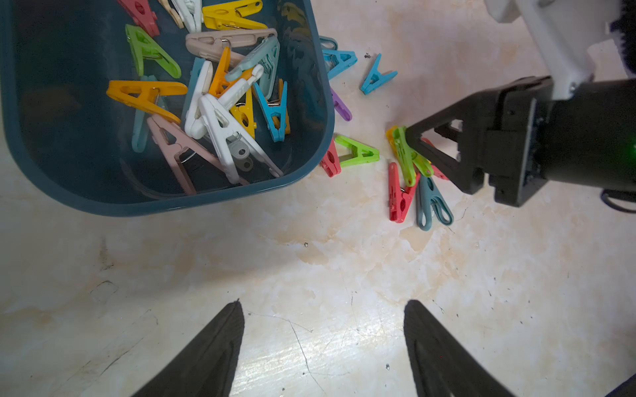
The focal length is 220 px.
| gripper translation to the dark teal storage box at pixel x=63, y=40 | left by 0.156 meters, up by 0.104 meters, forward by 0.097 meters |
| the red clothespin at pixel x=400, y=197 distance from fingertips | 0.161 meters |
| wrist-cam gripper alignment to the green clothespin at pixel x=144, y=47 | left by 0.132 meters, up by 0.104 meters |
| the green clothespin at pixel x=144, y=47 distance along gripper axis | 0.134 meters |
